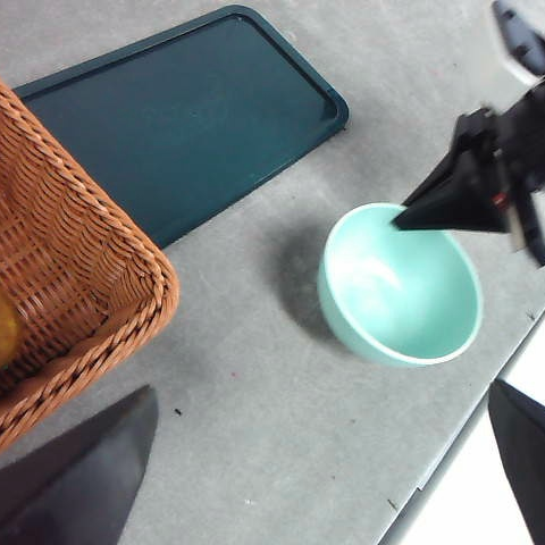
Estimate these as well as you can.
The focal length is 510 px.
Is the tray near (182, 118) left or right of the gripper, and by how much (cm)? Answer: 12.0 cm left.
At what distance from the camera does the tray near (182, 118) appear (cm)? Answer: 43.0 cm.
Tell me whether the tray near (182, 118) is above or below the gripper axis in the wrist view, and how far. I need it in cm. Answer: 4.1 cm up.
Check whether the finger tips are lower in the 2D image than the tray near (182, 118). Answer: Yes.
